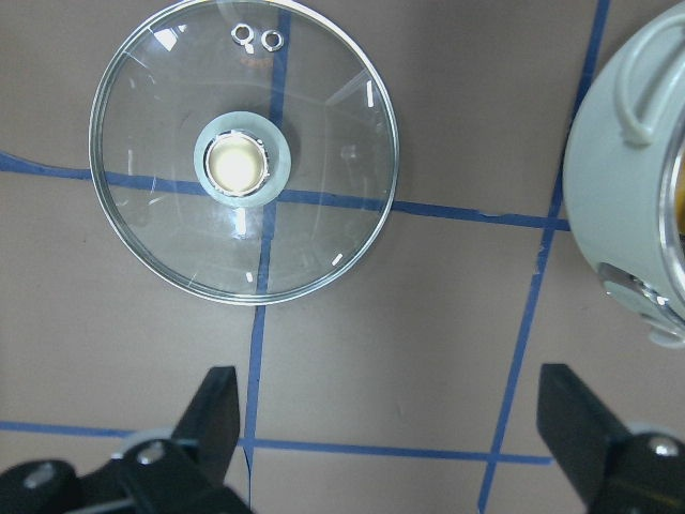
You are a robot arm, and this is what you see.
more distant: the spot at column 614, row 150 or the spot at column 224, row 336 = the spot at column 224, row 336
the spot at column 224, row 336–the spot at column 374, row 293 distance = 5.3 inches
measured depth of the spot at column 289, row 336 = 17.3 inches
the spot at column 423, row 31 depth estimate = 14.9 inches
dist the spot at column 406, row 89 to the spot at column 289, row 336 = 9.0 inches
Distance (the spot at column 614, row 150, the spot at column 423, row 31) = 6.5 inches
the spot at column 406, row 89 camera range = 15.4 inches
